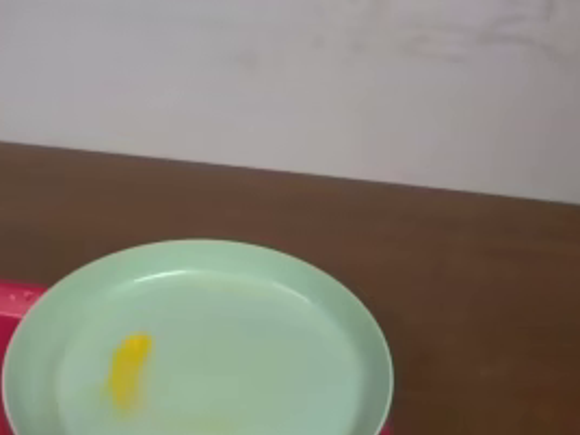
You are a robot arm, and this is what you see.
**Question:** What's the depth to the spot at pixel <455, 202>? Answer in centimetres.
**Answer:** Around 60.1 centimetres.

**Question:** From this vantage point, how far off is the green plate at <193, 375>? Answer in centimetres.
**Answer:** I'd say 35.5 centimetres.

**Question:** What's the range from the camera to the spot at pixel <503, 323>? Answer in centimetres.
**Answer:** It's 44.4 centimetres away.

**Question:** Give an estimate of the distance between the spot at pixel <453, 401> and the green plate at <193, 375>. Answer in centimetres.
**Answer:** It's about 13.7 centimetres.

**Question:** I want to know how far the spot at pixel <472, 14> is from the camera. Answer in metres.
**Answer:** Approximately 0.566 metres.

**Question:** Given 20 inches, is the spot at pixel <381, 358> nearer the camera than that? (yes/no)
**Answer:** yes

